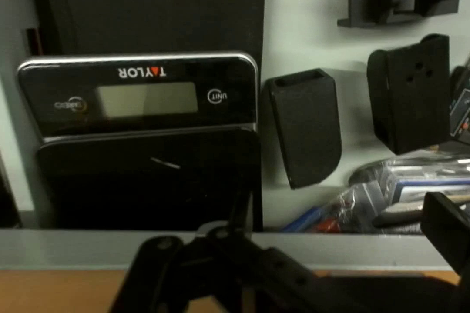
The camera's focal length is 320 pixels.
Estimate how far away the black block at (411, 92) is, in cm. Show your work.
Physical size ~ 7.7 cm
Edges: (406, 46), (418, 149)
Size in pixels = sqrt((418 - 406)**2 + (149 - 46)**2) = 104 px
Distance from the camera = focal length * physical size / size in pixels = 320 * 7.7 / 104 = 23.7 cm
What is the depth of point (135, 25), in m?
0.199
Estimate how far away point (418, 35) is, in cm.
25.0
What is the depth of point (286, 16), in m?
0.234
